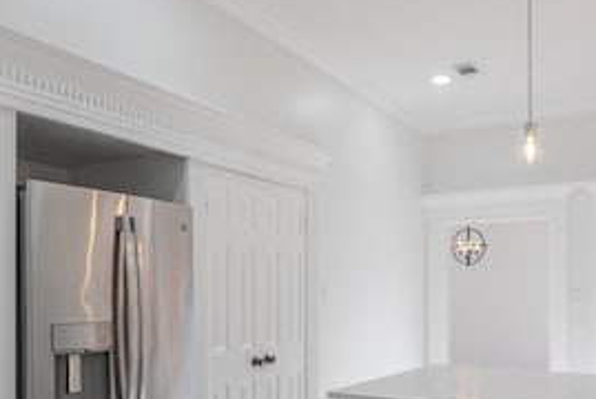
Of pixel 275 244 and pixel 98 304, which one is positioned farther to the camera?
pixel 275 244

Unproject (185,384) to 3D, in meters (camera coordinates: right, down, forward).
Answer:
(-0.55, 0.91, 3.02)

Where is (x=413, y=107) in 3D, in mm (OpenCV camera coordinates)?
(1009, -767, 5641)

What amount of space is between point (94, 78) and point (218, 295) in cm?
128

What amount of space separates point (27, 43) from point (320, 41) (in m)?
2.15

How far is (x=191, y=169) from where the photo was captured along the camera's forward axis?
3312 mm

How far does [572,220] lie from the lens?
5.49 m

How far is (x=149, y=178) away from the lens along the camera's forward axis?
340 centimetres

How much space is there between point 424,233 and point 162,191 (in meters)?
3.38

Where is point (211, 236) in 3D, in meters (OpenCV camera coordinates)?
(-0.46, 0.21, 3.40)

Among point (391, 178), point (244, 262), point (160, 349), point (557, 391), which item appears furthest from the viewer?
point (391, 178)

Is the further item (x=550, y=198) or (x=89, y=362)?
(x=550, y=198)

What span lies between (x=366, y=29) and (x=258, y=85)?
30.4 inches

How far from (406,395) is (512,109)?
13.1ft

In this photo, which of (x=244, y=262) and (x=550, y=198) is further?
(x=550, y=198)

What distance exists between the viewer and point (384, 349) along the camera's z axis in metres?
5.22

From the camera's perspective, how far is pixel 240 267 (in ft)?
11.8

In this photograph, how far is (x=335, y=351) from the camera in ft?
14.7

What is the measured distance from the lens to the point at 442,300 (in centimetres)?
597

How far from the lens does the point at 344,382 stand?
4.61 meters

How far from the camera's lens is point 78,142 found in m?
3.07

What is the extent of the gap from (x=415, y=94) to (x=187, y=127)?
101 inches

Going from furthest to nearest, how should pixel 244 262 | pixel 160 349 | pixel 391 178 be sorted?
pixel 391 178 > pixel 244 262 > pixel 160 349
